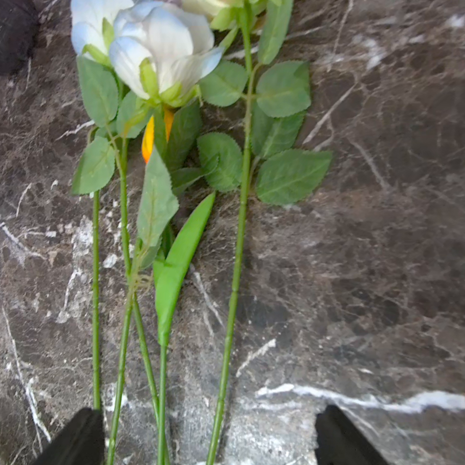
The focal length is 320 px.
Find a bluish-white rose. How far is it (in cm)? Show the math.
Position in the image: (164, 53)
Edges: (114, 36), (211, 71)
Apparent size = √((211 - 114)² + (71 - 36)²) = 103 px
Actual size ≈ 6.9 cm
Distance = focal length · actual size / apparent size = 320 · 6.9 / 103 = 21.4 cm
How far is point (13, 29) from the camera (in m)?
0.380
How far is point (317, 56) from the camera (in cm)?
22.3
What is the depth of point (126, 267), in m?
0.278
